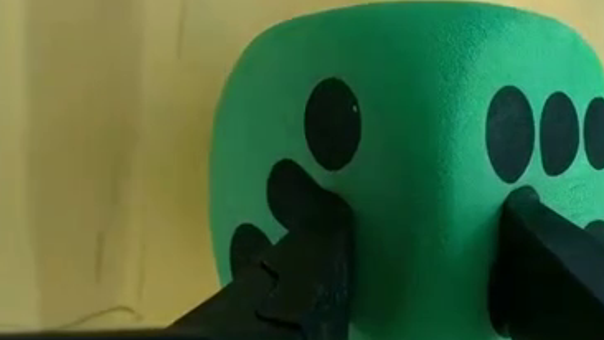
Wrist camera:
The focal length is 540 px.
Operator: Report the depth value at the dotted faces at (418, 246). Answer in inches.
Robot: 3.5
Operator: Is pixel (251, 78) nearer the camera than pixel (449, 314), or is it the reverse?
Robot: pixel (449, 314)
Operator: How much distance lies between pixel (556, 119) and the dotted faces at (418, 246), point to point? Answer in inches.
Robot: 1.5
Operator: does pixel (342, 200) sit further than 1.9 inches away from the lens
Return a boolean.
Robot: True
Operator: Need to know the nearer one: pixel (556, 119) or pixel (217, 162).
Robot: pixel (556, 119)
